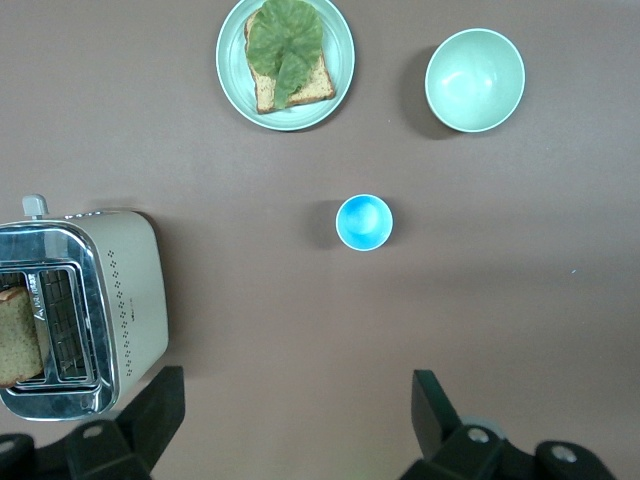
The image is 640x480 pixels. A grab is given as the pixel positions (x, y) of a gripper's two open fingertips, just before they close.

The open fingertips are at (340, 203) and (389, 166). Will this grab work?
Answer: No

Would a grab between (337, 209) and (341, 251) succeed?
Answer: Yes

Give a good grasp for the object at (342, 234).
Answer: [[340, 242], [387, 202]]

